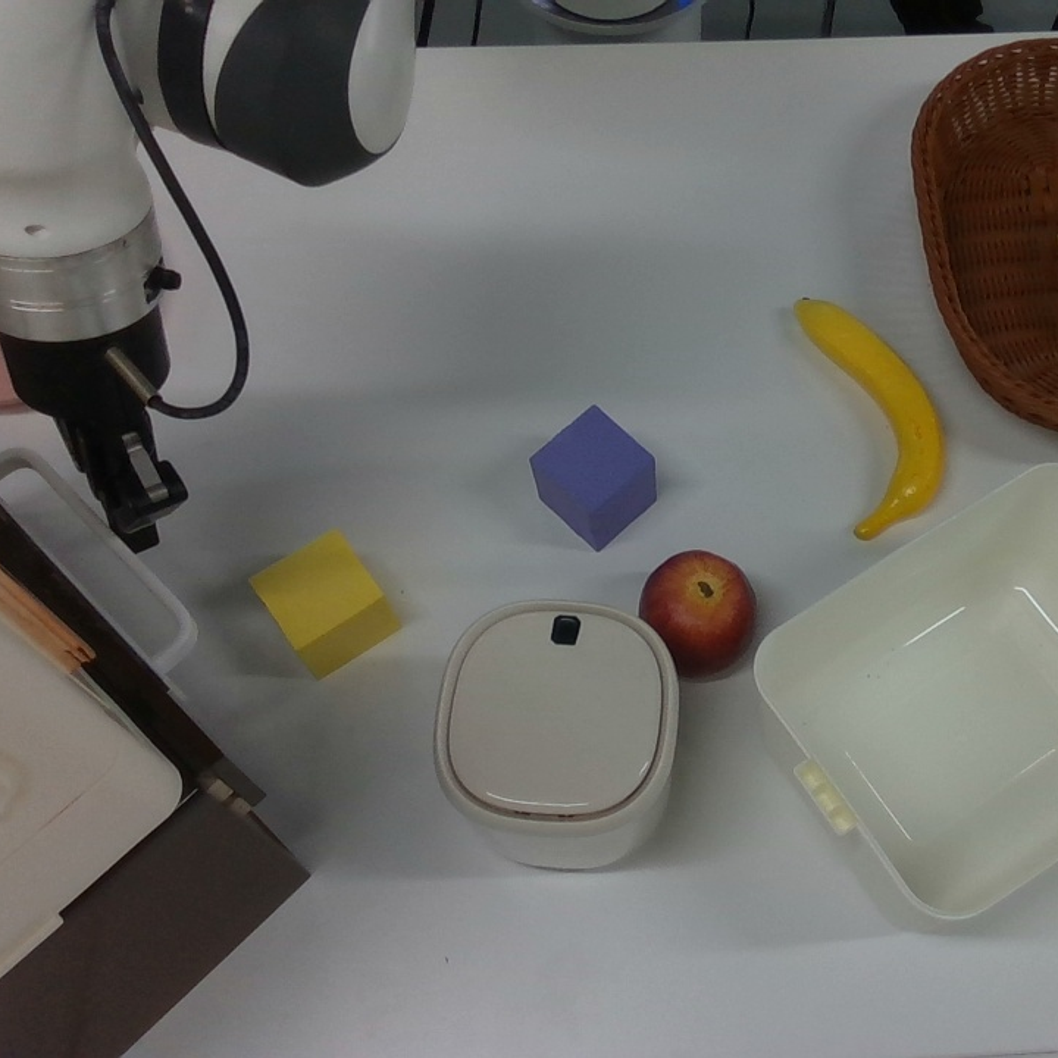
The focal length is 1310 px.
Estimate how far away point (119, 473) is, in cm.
68.3
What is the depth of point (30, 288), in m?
0.569
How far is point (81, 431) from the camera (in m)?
0.663
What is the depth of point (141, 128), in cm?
60.6
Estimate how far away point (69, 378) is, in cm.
61.5
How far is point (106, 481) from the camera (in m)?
0.691
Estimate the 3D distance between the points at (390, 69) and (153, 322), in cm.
17.3
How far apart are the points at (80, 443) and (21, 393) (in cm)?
3.9
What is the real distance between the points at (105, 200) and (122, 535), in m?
0.239
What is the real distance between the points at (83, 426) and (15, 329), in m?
0.099
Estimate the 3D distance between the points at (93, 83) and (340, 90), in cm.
9.6
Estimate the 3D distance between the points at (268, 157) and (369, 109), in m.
0.053
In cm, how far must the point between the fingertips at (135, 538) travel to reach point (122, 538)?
1.7
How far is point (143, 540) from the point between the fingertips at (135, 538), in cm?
1.7
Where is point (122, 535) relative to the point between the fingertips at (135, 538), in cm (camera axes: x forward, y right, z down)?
-1.8, 0.0, -0.2
